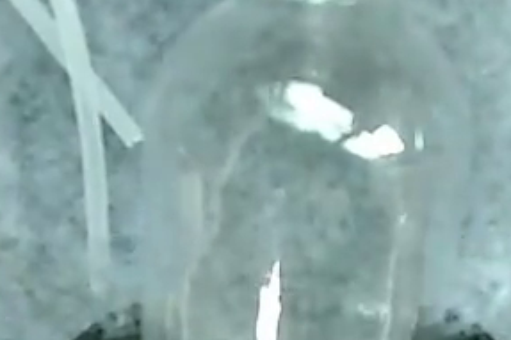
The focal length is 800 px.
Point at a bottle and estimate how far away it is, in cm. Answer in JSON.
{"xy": [300, 155], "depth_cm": 11.2}
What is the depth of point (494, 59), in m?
0.12
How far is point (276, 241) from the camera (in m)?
0.12
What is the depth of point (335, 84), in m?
0.11
